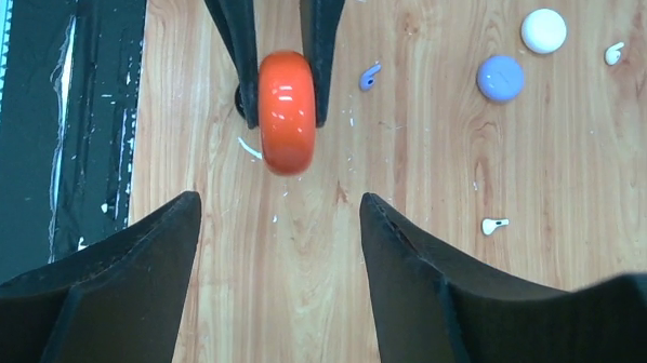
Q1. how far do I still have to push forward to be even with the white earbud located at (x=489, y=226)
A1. The white earbud located at (x=489, y=226) is 14.2 cm ahead.

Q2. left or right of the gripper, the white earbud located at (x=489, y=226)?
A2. Right, as far as I can tell.

